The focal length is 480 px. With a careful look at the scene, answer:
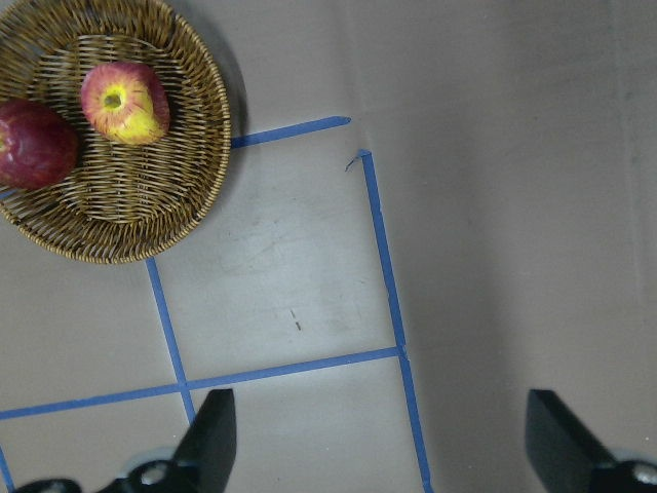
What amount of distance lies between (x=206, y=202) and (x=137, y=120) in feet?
0.300

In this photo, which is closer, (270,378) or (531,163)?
(531,163)

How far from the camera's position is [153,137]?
1.407 ft

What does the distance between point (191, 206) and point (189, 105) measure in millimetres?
97

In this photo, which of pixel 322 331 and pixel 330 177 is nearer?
pixel 330 177

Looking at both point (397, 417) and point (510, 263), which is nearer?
point (510, 263)

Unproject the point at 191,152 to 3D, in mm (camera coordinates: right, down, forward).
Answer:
(-142, -91, 466)

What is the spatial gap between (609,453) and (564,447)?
0.038 ft

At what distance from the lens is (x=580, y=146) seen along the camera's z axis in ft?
1.473

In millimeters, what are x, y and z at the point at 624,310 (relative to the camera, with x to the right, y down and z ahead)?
(289, 65, 481)

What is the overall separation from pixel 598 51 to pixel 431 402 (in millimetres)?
376

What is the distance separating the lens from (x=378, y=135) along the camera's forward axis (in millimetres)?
457

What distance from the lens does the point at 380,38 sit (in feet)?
1.437

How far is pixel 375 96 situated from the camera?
1.473 feet

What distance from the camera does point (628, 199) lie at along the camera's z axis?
457 millimetres

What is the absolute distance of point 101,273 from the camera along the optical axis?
501mm

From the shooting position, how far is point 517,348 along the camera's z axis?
494 mm

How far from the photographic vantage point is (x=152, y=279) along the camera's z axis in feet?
1.640

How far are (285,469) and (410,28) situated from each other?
18.82 inches

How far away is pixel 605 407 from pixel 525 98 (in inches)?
13.03

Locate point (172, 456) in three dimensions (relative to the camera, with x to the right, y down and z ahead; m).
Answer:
(-0.037, 0.047, 0.107)
